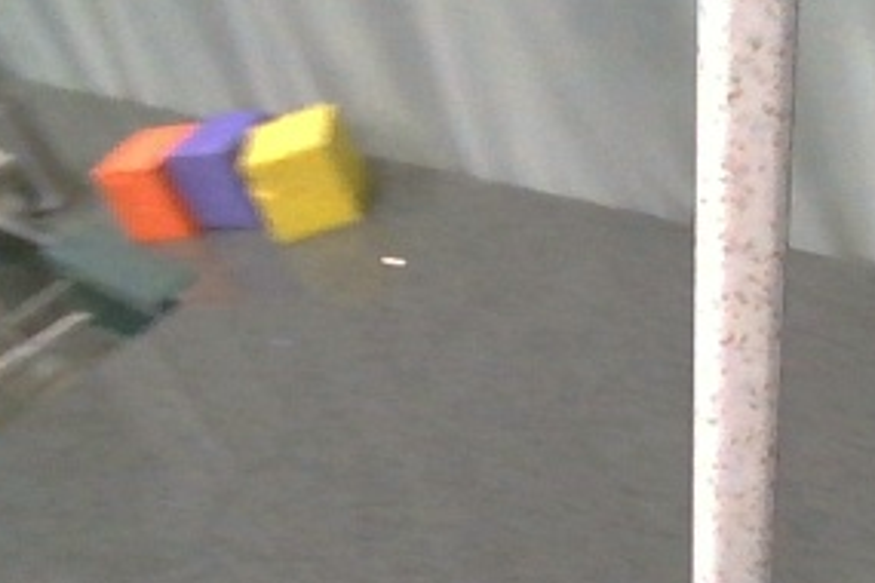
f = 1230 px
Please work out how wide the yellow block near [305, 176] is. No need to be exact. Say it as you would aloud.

Seventy-three millimetres.

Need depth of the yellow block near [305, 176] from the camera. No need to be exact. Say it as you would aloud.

Seven hundred seventy-one millimetres.

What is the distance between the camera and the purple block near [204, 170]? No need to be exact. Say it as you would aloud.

Seven hundred ninety-three millimetres.

